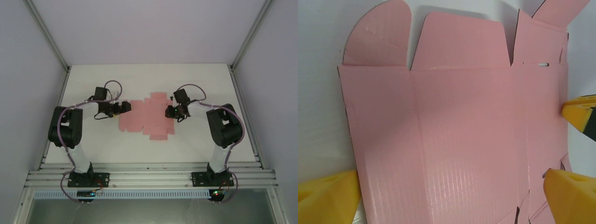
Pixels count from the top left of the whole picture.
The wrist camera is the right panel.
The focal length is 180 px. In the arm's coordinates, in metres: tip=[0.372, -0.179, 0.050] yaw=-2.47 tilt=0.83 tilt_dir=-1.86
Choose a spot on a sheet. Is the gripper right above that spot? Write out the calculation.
Sheet: at (460, 121)
Spot straight below the gripper: (420, 167)
Error right in the picture ≈ 0.034 m
Error up in the picture ≈ 0.027 m
Picture right, in the arm's axes = (cos(yaw), sin(yaw)) = (cos(-2.47), sin(-2.47)) = (-0.783, -0.622)
Picture up, in the arm's axes = (-sin(yaw), cos(yaw)) = (0.622, -0.783)
Move = error right × picture right + error up × picture up = 0.034 × (-0.783, -0.622) + 0.027 × (0.622, -0.783) = (-0.010, -0.042) m
Target = tip + move = (0.372, -0.179) + (-0.010, -0.042) = (0.362, -0.221) m
Distance to move = √((-0.010)² + (-0.042)²) = 0.043 m
Lined up (within 0.02 m)? 0.043 ≥ 0.02, so no
